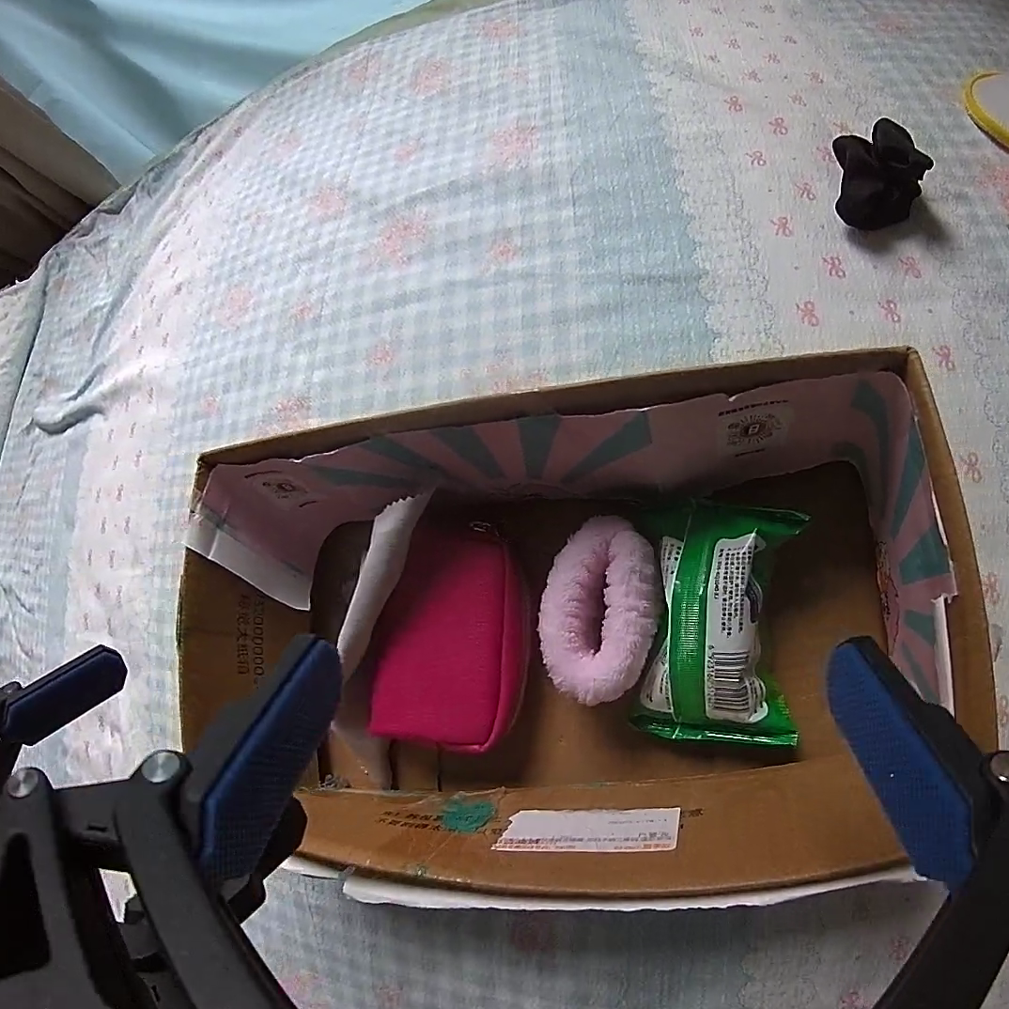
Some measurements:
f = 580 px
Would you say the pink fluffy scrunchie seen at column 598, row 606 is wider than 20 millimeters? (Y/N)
Y.

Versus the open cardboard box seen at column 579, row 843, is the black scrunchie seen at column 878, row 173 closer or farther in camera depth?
farther

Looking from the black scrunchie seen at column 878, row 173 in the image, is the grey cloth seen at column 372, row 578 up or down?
down

